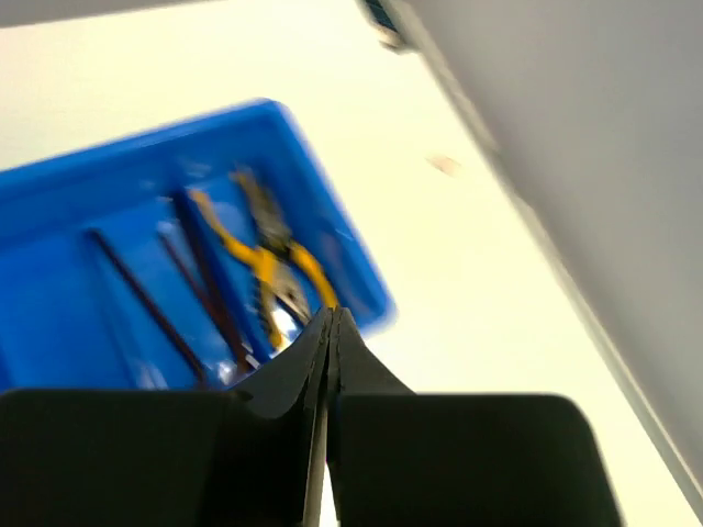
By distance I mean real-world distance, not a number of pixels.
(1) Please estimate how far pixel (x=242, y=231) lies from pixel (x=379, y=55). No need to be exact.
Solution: 0.28 m
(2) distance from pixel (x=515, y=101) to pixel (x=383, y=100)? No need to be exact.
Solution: 0.14 m
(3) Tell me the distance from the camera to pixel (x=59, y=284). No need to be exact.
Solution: 0.33 m
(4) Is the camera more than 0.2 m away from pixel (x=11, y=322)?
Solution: yes
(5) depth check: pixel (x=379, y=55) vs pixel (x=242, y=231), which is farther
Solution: pixel (x=379, y=55)
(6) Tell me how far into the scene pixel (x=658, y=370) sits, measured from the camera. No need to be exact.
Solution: 0.43 m
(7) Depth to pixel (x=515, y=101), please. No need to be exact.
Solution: 0.47 m
